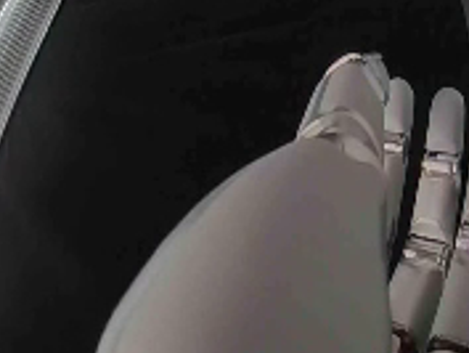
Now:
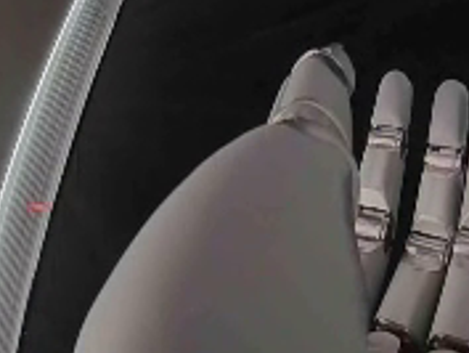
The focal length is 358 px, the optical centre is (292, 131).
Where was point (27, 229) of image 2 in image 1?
out of view
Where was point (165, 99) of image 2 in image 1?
[102, 95]
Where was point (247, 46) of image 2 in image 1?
[189, 50]
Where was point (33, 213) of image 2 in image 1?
out of view
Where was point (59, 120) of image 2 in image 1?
out of view
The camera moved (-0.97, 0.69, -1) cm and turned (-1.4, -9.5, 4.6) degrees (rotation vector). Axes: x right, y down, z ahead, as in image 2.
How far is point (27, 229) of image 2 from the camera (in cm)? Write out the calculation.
Match in image 1: out of view, so can't triangulate
Depth ≈ 116.5 cm
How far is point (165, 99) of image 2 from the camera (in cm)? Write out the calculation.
Match in image 1: (102, 95)
Lens distortion: too large to triangulate
Depth ≈ 107.3 cm
